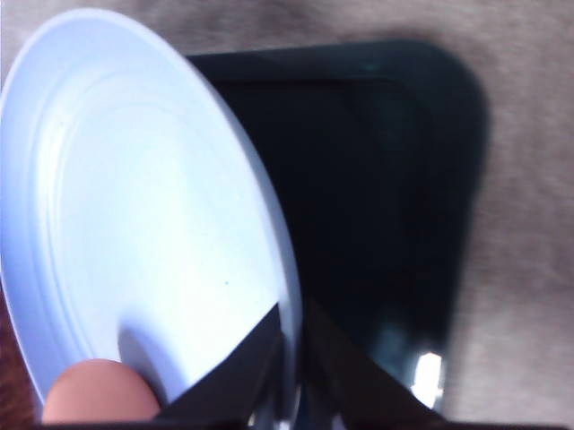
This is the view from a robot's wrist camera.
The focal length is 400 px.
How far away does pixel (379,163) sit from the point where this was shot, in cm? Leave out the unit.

11.8

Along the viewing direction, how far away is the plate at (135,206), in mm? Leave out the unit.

171

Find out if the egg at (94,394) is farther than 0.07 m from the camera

yes

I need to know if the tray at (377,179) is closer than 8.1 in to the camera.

yes

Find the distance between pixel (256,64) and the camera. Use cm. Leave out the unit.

13.6

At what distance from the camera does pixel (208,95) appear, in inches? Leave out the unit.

3.9

